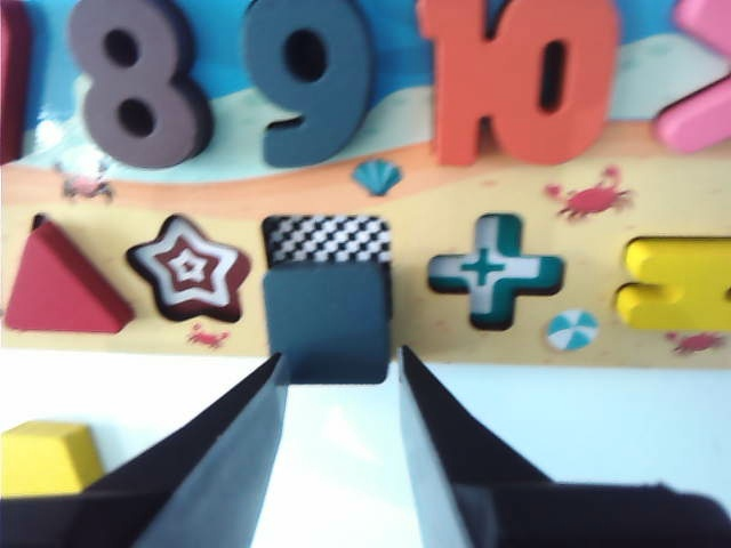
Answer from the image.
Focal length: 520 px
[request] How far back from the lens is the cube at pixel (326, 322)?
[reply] 14.0 cm
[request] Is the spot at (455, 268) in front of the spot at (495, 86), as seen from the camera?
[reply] No
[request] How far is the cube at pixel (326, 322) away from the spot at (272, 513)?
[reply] 9.3 cm
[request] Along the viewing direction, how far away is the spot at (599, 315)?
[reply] 15.0 cm
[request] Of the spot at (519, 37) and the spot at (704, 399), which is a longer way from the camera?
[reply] The spot at (704, 399)
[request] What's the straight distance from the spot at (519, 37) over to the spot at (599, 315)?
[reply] 8.1 cm
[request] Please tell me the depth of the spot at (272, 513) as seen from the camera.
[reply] 19.0 cm
